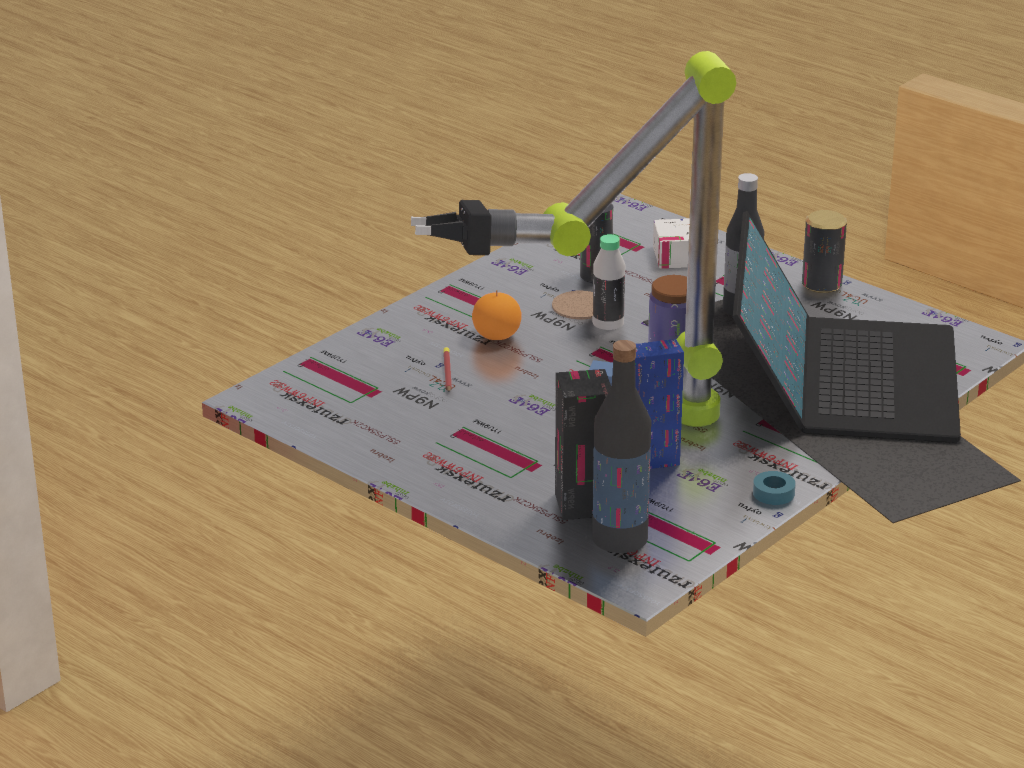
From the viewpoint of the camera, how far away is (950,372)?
358.7 cm

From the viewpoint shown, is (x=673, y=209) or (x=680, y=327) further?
(x=673, y=209)

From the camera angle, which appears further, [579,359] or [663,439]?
[579,359]

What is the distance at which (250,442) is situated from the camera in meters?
5.24

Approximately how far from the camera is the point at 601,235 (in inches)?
150.52

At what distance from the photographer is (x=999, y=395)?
540.0 cm

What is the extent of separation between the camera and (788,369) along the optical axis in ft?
11.48

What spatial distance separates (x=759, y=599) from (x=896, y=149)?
5.163ft

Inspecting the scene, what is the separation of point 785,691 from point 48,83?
3493 millimetres

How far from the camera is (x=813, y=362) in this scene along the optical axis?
3615mm

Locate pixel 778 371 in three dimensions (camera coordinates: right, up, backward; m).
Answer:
(0.389, 0.018, -3.444)

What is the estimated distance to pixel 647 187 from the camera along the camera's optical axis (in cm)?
636.2

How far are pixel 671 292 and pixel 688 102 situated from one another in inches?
16.32

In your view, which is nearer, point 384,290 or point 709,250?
point 709,250

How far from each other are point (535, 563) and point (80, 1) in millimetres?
4851

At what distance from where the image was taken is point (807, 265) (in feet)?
12.55

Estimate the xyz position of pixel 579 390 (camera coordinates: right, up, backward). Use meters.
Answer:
(0.091, -0.009, -3.180)
